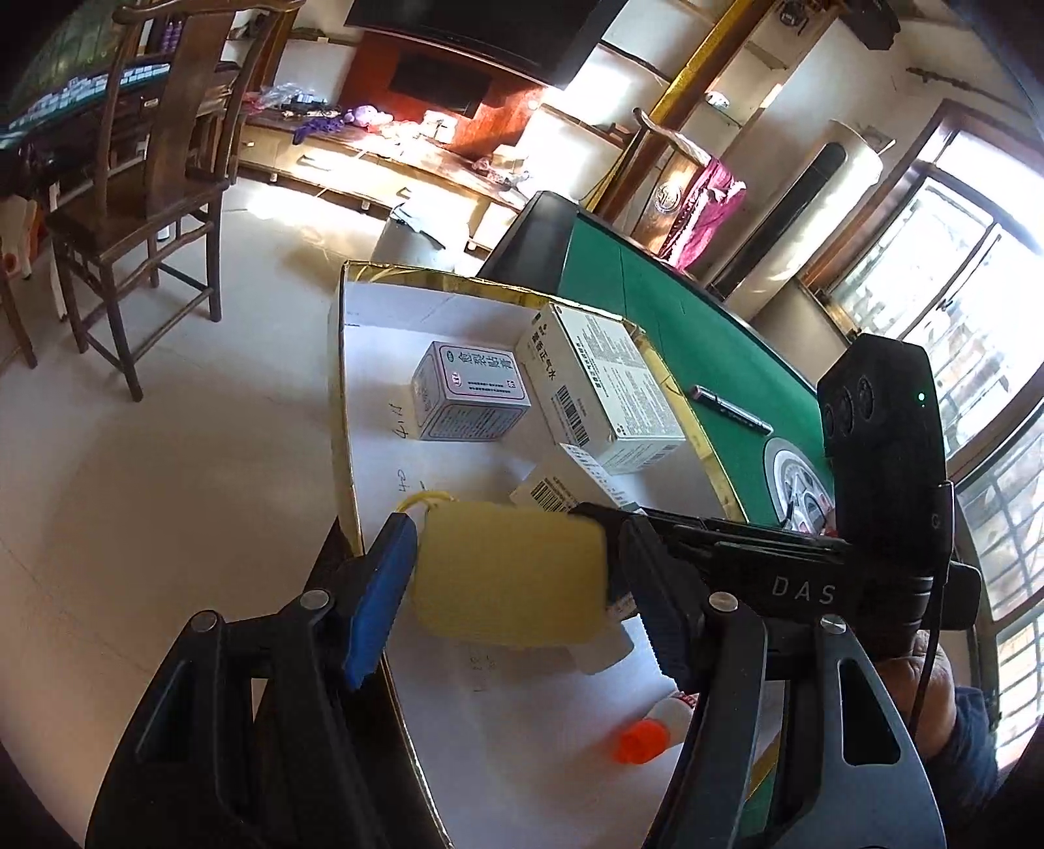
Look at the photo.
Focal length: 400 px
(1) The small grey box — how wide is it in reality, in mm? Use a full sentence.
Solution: The real-world width of the small grey box is close to 56 millimetres.
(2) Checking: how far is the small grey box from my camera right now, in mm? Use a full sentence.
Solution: The depth of the small grey box is 176 millimetres.
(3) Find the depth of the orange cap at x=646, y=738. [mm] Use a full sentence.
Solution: The camera sees the orange cap at x=646, y=738 at a depth of 132 millimetres.
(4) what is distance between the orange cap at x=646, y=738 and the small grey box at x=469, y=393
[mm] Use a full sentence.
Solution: The distance of the orange cap at x=646, y=738 from the small grey box at x=469, y=393 is about 177 millimetres.
